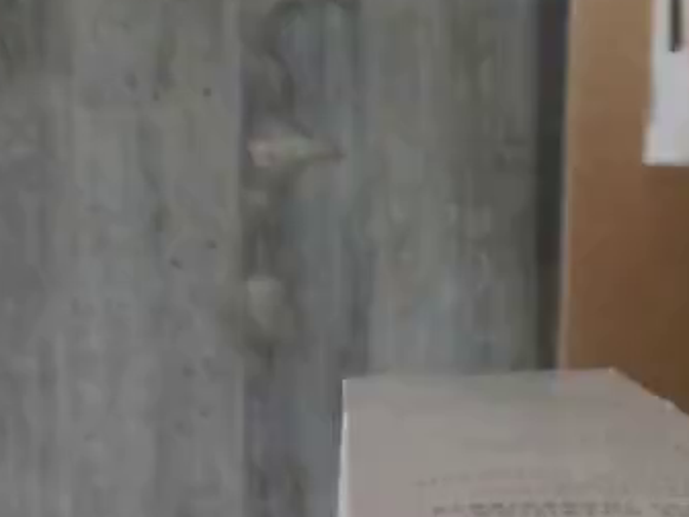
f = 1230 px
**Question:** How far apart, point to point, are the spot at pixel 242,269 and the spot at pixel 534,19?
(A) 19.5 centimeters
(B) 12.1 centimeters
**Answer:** B

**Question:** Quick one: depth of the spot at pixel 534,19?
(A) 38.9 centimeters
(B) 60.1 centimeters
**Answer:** A

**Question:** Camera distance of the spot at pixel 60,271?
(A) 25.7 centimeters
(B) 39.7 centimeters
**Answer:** B

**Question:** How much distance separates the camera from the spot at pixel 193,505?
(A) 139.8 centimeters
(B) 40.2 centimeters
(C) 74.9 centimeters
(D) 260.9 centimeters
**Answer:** B

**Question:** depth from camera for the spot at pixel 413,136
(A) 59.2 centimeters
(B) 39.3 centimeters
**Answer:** B

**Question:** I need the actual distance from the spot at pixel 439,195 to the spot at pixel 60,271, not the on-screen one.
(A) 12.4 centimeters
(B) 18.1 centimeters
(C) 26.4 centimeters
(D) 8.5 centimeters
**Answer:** A

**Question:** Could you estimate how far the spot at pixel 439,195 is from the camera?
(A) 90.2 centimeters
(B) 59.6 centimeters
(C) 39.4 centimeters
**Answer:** C

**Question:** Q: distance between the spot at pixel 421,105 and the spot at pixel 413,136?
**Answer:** 1.0 centimeters

